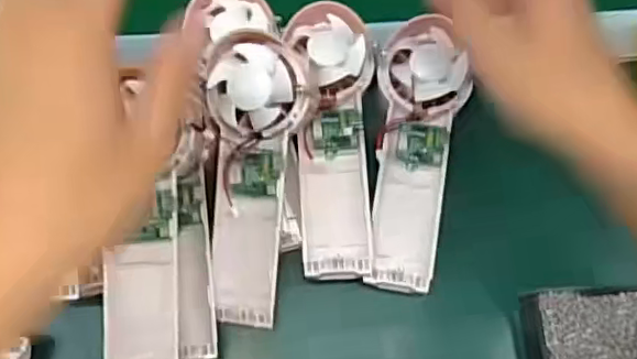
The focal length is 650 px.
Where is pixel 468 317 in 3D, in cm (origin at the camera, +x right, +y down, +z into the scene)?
(11.9, 11.0, 51.6)

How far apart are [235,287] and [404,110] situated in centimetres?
16.1

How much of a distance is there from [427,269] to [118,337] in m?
0.187

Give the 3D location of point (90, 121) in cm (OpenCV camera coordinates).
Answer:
(-8.2, -2.1, 23.2)

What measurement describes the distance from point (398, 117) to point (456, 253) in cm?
14.1

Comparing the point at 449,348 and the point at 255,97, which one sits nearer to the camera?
the point at 255,97

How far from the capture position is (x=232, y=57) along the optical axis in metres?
0.380

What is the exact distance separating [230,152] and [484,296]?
0.802ft

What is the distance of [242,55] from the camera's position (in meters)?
0.375

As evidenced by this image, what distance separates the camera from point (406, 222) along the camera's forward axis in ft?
1.448

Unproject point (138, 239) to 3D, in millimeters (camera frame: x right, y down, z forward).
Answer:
(-101, 34, 363)

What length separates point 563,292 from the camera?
1.336 feet

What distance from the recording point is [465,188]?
519mm

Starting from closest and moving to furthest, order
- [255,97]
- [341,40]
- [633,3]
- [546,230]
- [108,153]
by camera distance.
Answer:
[108,153]
[255,97]
[341,40]
[546,230]
[633,3]

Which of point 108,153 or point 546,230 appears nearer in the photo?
point 108,153

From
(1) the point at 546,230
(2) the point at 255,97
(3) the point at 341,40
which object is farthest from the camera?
(1) the point at 546,230

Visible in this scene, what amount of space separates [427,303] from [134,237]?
26.6cm

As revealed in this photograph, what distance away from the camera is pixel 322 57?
42.3cm

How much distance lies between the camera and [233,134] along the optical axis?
0.393m

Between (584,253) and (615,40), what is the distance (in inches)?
6.26

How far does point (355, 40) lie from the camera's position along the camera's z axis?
0.425 m

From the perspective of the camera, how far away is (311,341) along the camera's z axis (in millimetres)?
543

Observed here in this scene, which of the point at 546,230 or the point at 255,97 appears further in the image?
the point at 546,230
